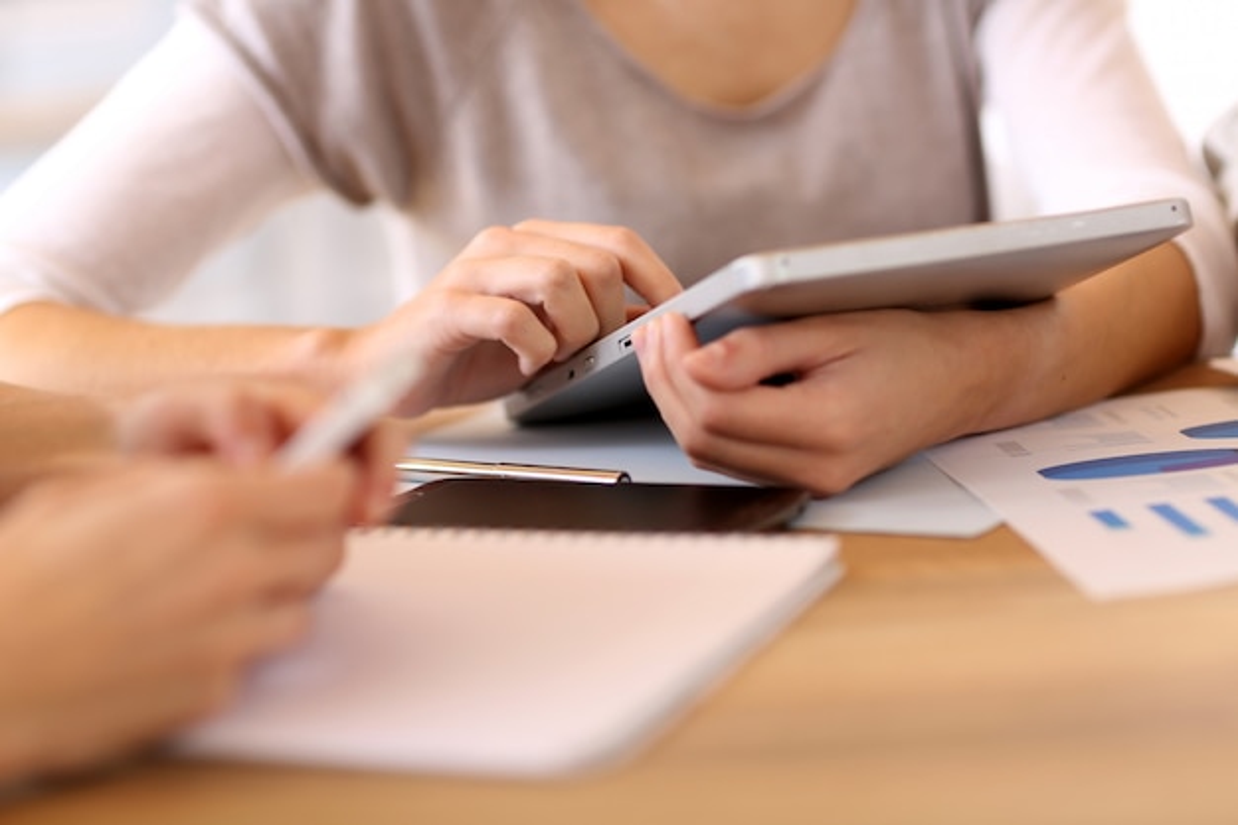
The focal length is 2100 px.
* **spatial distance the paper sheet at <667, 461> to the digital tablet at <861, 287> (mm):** 143
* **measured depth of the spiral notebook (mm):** 564
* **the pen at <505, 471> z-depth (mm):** 779
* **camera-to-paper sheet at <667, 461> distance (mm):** 796
